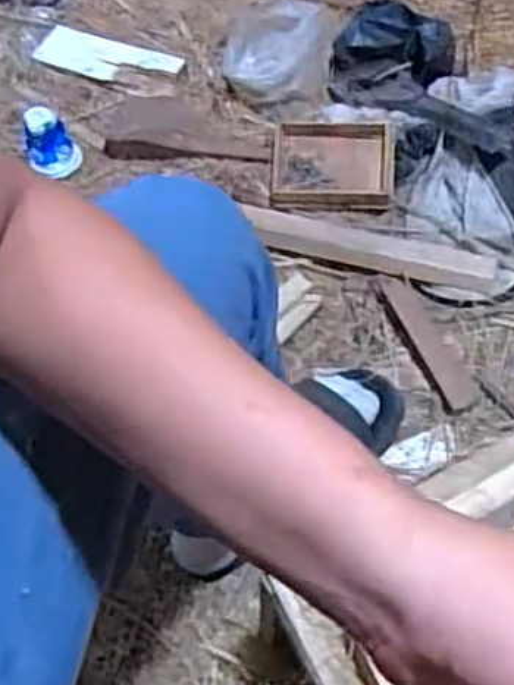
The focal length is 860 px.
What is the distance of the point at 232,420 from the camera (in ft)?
1.11

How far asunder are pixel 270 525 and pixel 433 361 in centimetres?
73.9

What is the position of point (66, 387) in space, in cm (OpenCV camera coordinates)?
(-8.1, 1.8, 39.3)

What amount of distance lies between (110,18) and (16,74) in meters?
0.18

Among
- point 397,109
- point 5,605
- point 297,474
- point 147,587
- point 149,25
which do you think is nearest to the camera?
point 297,474

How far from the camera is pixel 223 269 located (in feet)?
1.65

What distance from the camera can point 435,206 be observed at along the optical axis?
1.08 m

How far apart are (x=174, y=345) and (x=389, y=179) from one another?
783 mm

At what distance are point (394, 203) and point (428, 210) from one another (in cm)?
4.5

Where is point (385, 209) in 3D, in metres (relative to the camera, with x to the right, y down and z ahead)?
(0.167, -0.173, 1.093)

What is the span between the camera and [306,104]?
3.899 feet

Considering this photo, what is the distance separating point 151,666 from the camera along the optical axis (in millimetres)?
879

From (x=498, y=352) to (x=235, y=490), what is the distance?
0.74 m

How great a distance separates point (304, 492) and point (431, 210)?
0.82 m

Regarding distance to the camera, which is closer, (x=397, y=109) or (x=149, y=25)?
(x=397, y=109)

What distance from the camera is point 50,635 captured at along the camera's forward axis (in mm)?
479

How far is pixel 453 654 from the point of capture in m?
0.28

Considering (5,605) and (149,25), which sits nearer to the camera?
(5,605)

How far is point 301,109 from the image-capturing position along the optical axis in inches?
46.88

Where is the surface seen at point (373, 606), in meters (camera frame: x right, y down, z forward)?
(0.041, 0.089, 0.301)

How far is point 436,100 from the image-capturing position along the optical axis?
110.8 centimetres

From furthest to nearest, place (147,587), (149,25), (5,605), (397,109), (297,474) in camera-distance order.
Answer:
(149,25), (397,109), (147,587), (5,605), (297,474)
